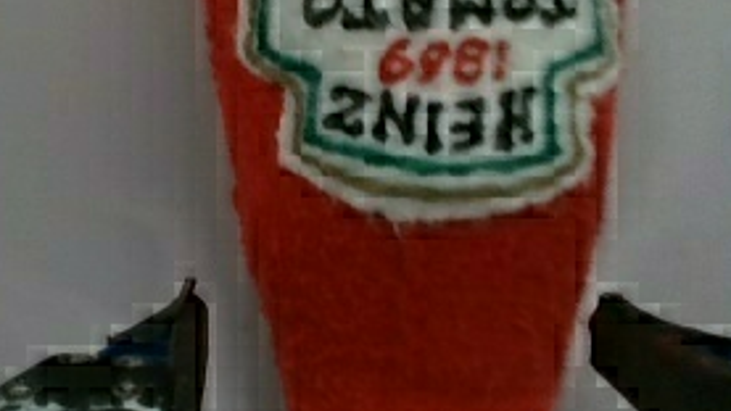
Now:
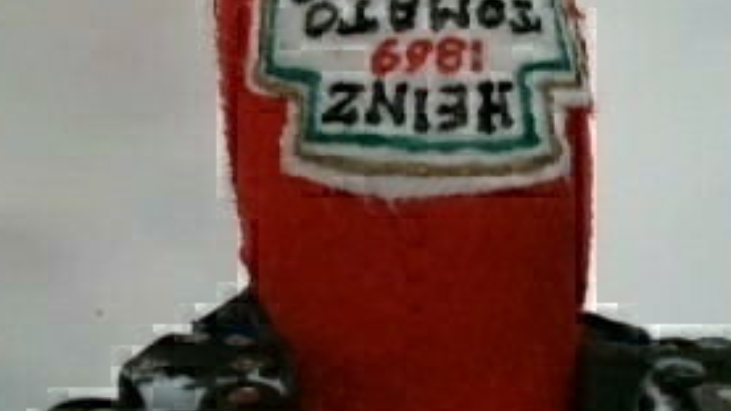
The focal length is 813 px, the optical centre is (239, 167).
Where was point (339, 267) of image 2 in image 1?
moved
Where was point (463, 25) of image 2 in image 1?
moved
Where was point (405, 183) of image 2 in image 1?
moved
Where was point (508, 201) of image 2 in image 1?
moved
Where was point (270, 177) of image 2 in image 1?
moved
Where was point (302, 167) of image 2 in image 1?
moved
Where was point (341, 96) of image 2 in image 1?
moved
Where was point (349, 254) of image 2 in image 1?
moved
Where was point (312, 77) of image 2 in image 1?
moved
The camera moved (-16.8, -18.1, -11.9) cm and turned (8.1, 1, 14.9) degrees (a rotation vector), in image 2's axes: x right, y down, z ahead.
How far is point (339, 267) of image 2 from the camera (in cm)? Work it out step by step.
Same point in image 1: it moved, so can't triangulate
Depth ≈ 14.2 cm
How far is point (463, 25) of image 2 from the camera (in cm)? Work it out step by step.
Same point in image 1: it moved, so can't triangulate
Depth ≈ 14.0 cm
